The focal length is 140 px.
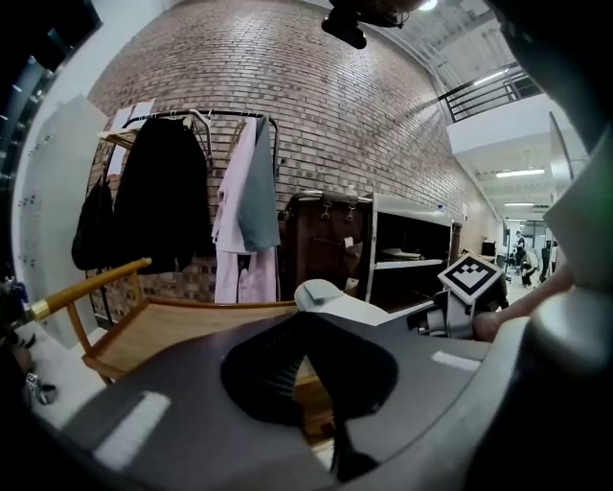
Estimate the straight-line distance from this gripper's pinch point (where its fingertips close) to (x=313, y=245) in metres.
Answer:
0.433

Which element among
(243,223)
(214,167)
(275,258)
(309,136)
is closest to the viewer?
(243,223)

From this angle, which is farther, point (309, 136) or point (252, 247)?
point (309, 136)

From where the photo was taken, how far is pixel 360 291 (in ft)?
1.951

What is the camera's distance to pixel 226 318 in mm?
339

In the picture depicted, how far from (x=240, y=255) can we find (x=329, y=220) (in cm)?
38.5

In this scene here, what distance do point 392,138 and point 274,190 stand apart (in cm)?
153.1

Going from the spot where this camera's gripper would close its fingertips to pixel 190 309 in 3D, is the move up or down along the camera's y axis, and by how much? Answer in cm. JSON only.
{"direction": "down", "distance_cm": 14.1}

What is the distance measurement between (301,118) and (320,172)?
456 mm

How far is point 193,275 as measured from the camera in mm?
739

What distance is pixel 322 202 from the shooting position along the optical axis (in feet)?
1.734

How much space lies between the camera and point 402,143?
124.5cm

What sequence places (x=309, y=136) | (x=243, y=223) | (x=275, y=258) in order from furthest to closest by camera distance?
(x=309, y=136), (x=275, y=258), (x=243, y=223)

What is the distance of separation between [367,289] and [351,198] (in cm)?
38.6

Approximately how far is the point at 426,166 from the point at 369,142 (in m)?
1.039

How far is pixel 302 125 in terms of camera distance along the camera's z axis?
2.925ft

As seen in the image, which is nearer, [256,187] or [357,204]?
[256,187]

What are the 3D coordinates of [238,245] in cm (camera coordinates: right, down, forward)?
(-20.9, 0.6, 41.6)

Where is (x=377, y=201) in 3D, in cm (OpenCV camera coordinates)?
(30.1, -17.4, 56.4)

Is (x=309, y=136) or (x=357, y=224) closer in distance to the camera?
(x=357, y=224)

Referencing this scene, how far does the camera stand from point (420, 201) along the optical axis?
1.384 meters

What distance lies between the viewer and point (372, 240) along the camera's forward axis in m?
0.570

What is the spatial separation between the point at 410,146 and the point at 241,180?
191.6 cm

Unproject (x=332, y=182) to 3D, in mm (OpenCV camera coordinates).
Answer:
(191, -441, 1003)

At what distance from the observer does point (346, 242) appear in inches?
20.12

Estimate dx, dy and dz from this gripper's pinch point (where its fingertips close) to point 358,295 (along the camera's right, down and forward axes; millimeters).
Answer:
(222, 181, 488)

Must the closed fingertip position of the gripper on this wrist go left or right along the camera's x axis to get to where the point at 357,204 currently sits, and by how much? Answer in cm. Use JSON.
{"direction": "right", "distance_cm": 20.3}
